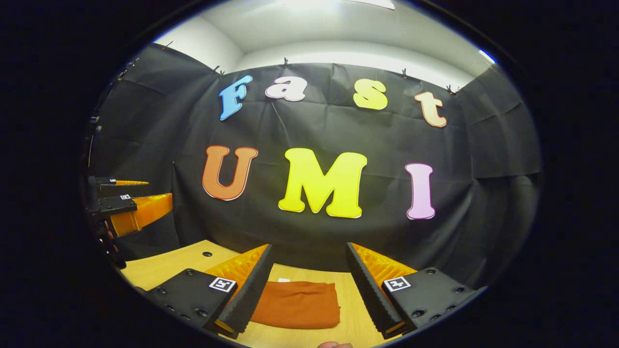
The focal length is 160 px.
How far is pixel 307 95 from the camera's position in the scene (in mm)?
738

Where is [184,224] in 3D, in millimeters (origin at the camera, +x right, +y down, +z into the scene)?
(-795, 326, 692)

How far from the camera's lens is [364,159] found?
26.12 inches

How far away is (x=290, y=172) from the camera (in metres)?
0.683

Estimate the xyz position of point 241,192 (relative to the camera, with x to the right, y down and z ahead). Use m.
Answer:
(-0.328, 0.073, 0.677)

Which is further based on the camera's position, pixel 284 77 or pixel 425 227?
pixel 284 77

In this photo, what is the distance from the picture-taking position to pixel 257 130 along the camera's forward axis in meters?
0.712

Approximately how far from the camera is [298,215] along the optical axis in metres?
0.650

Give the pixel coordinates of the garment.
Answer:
(300, 304)

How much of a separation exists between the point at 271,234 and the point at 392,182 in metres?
0.613

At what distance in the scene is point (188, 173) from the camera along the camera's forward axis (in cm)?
69.6

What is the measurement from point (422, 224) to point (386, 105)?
74.6cm

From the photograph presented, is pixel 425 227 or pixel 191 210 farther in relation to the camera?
pixel 191 210

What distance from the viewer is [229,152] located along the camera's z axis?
703 mm

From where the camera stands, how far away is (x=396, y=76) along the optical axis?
719mm

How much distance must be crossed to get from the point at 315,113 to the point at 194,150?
0.727 metres

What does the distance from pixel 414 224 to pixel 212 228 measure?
3.427 ft
